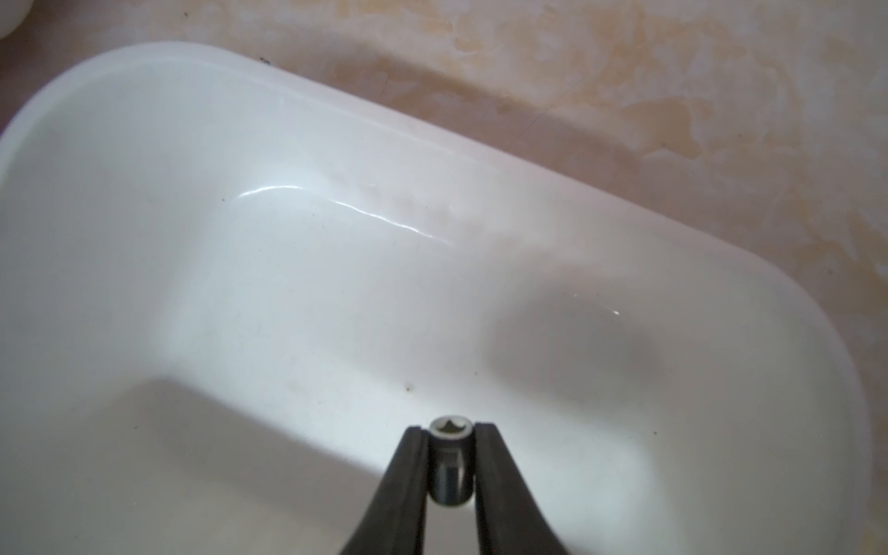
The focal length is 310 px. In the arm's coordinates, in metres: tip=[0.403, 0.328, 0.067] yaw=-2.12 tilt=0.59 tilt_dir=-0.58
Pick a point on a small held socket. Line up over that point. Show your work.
Small held socket: pixel (449, 462)
Spot straight below the gripper: (448, 450)
Gap right in the image ≈ 0.001 m
Gap up in the image ≈ 0.003 m
Image right, in the arm's axes = (cos(yaw), sin(yaw)) = (cos(-2.12), sin(-2.12)) = (-0.522, -0.853)
Image up, in the arm's axes = (-sin(yaw), cos(yaw)) = (0.853, -0.522)
Move = gap right × image right + gap up × image up = 0.001 × (-0.522, -0.853) + 0.003 × (0.853, -0.522) = (0.002, -0.002) m
Goal = tip + move = (0.403, 0.328) + (0.002, -0.002) = (0.405, 0.326) m
Distance to move = √(0.002² + (-0.002)²) = 0.003 m
Lined up already (within 0.02 m)? 0.003 < 0.02, so yes
